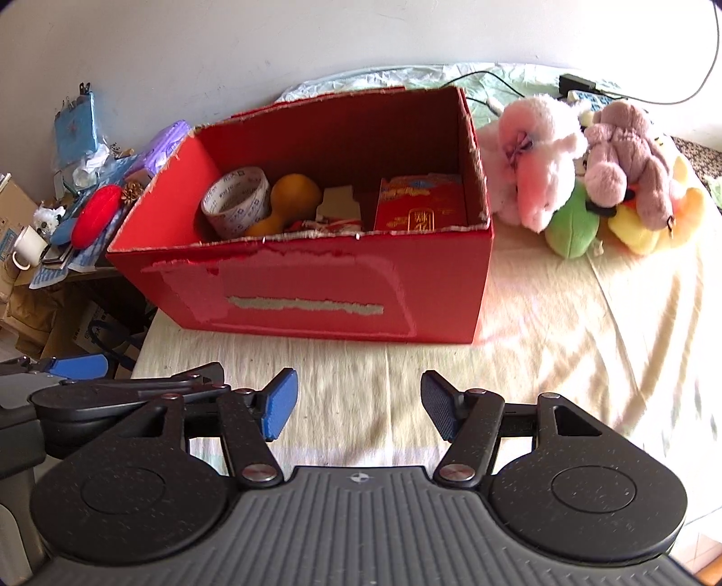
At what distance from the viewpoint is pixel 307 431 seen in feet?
0.829

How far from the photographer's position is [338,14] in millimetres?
514

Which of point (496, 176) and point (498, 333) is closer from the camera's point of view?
point (498, 333)

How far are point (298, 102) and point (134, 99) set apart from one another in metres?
0.767

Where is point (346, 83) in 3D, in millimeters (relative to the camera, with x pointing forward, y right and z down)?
(597, -32, -429)

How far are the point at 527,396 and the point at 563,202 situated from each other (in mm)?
154

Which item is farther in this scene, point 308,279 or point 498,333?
point 498,333

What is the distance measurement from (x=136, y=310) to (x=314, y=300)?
109.5 cm

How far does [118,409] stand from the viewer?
0.097 meters

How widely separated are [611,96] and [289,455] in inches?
27.94

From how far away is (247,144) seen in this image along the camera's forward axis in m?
0.343

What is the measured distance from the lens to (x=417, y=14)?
1.632ft

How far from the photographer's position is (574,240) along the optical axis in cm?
26.2

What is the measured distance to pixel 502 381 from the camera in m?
0.245

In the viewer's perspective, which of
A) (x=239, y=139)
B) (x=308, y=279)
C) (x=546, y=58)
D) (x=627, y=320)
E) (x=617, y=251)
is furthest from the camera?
(x=546, y=58)

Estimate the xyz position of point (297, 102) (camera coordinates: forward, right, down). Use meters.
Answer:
(0.297, -0.065, -0.192)

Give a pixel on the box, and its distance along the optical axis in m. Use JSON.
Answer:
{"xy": [316, 289], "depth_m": 0.223}

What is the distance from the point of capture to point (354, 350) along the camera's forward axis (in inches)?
11.20
